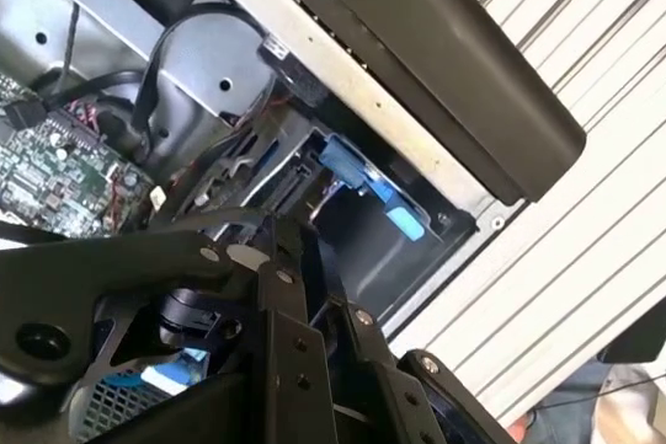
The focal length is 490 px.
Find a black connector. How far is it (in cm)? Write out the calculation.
Position in the image: (25, 114)
Opposite edges: (9, 121), (43, 104)
Span in pixels = sqrt((43 - 9)^2 + (121 - 104)^2) = 38 px
Real span ≈ 1.9 cm
Depth = focal length * real span / span in pixels = 490 * 1.9 / 38 = 24.5 cm
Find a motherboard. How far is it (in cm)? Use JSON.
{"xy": [52, 176], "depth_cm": 29.0}
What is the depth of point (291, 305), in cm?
10.7
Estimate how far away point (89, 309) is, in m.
0.08
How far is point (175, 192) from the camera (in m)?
0.23
